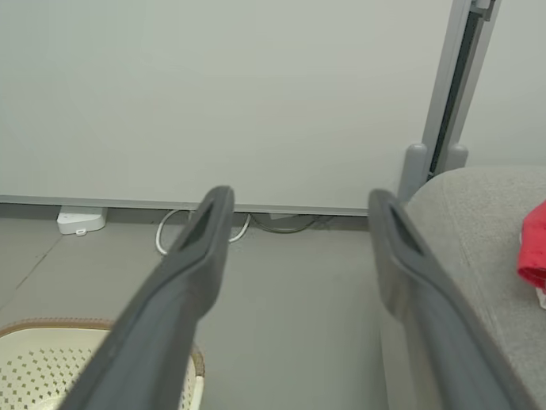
The camera sees the cream basket at (x=29, y=388) at a depth of 55.2 cm.
The z-distance from the camera to the spot at (x=72, y=362) is 54.4 cm.
The spot at (x=79, y=205) lies at roughly 86.4 cm from the camera.
From the lens, the spot at (x=354, y=86) is about 65.5 cm away.
